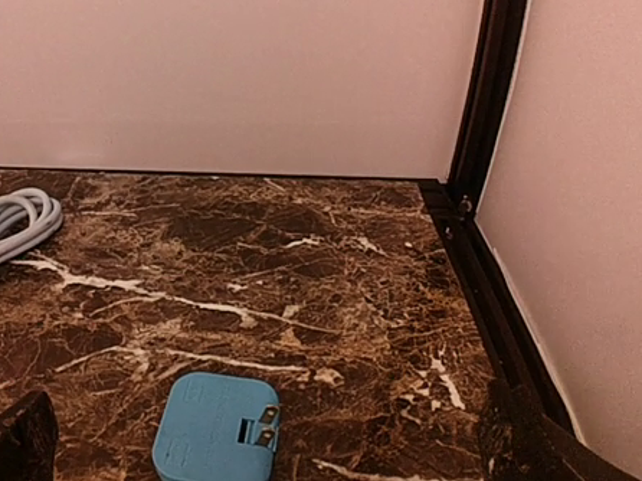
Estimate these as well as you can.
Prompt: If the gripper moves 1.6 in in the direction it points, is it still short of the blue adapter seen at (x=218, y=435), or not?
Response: Yep.

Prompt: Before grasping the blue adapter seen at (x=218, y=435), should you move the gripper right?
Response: Nope.

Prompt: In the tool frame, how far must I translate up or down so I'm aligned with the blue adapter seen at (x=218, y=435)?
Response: Down 4.7 in.

